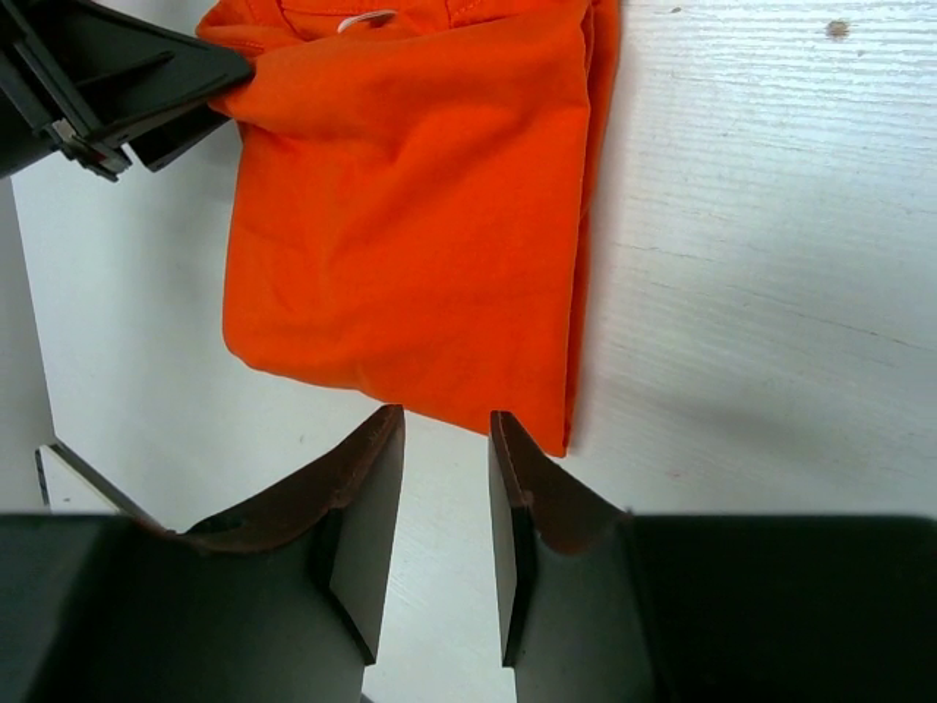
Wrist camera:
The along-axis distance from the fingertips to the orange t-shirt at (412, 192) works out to 6 in.
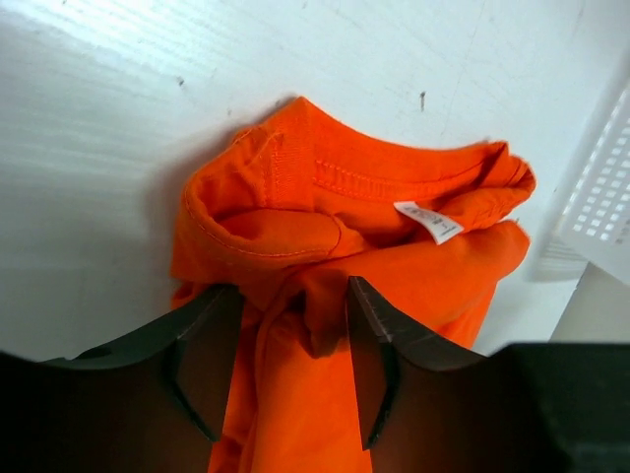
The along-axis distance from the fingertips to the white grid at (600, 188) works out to 8 in.
